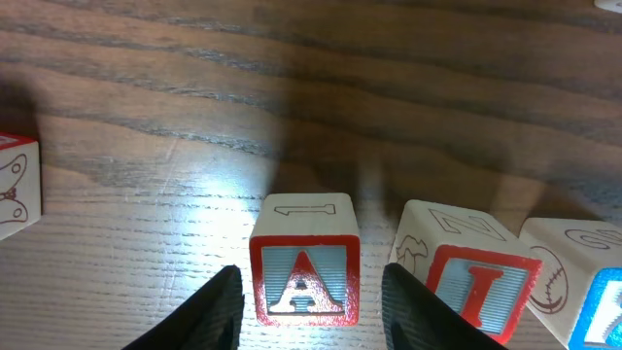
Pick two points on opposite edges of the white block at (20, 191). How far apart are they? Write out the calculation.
Physical size ≈ 3.2 cm
Edge pixels: (20, 136), (20, 229)
Apparent size = 229 − 136 = 93 px
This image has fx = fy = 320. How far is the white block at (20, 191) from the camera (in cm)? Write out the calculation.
Distance from the camera = focal length × physical size / apparent size = 320 × 3.2 / 93 = 11.0 cm
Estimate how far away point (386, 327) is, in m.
0.090
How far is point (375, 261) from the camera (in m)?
0.117
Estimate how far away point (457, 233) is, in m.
0.088
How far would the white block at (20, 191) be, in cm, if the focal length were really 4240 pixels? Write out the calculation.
Distance from the camera = focal length × physical size / apparent size = 4240 × 3.2 / 93 = 145.9 cm
